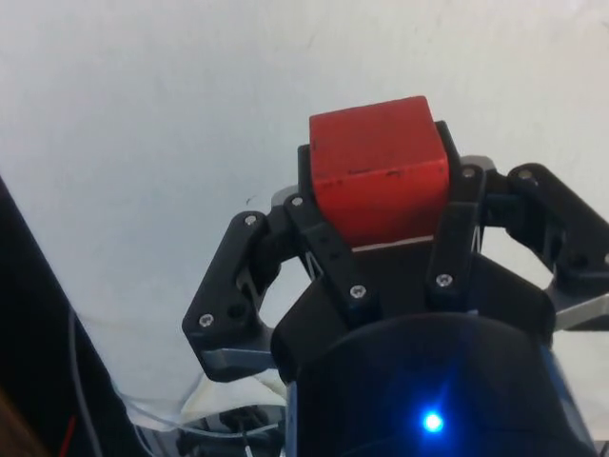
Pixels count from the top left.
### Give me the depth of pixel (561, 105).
0.498 m

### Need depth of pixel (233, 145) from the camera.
0.533 m

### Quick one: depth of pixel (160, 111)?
0.512 m

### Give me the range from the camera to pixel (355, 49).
0.469 m

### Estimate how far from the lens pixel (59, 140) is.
0.534 m

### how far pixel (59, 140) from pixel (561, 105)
0.446 m

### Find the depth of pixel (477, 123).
0.512 m

